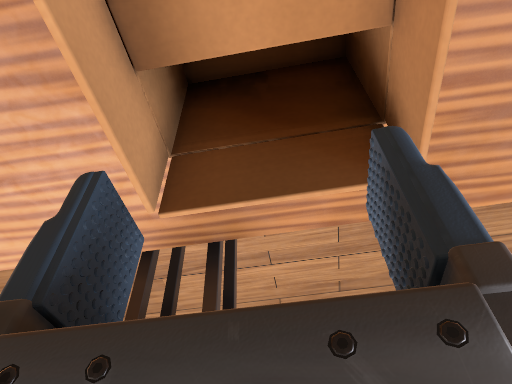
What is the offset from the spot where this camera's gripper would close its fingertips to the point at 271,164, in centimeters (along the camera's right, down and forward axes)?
(1.7, -2.2, 16.0)

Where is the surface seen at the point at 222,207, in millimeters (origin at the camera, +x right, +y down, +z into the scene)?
(-25, 12, 267)

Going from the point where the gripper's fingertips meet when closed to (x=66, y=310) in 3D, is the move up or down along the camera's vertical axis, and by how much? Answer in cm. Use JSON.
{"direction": "down", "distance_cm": 3.1}

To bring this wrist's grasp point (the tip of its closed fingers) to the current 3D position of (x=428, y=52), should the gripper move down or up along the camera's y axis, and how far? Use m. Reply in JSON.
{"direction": "up", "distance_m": 0.080}

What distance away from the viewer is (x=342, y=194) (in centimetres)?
57.2

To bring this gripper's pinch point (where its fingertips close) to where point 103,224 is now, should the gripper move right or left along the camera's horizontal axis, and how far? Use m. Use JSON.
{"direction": "left", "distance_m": 0.046}

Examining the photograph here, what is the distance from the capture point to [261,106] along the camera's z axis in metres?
0.362

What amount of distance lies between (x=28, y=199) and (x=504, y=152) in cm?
73.3

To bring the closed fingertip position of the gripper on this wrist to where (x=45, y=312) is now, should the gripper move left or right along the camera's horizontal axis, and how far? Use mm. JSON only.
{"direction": "left", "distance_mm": 47}

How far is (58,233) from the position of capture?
0.101 metres

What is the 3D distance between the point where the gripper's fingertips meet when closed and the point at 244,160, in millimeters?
172

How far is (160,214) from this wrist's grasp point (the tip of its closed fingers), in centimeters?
15.6

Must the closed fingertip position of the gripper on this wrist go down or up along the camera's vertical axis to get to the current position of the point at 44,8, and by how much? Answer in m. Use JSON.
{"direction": "up", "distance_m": 0.089}

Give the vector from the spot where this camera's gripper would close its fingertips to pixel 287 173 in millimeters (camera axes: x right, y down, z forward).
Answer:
(30, -14, 148)

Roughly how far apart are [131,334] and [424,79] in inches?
8.52

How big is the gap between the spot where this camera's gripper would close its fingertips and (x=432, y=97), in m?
0.147

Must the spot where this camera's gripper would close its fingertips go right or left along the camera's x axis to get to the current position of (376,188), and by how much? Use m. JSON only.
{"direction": "right", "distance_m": 0.044}

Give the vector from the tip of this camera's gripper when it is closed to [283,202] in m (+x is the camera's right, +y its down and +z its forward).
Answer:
(0.050, 0.018, 0.448)

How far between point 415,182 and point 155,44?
0.224 metres

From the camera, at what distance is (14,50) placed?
15.86 inches
